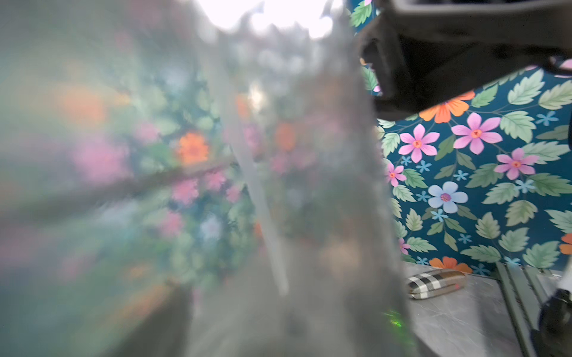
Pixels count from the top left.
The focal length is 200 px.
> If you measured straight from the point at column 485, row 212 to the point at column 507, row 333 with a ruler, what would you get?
26 centimeters
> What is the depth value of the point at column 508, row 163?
48 centimeters
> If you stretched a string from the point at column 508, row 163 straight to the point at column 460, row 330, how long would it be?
38 centimeters
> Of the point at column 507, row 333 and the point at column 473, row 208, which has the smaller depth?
the point at column 507, row 333
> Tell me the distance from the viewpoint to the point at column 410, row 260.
66 centimeters
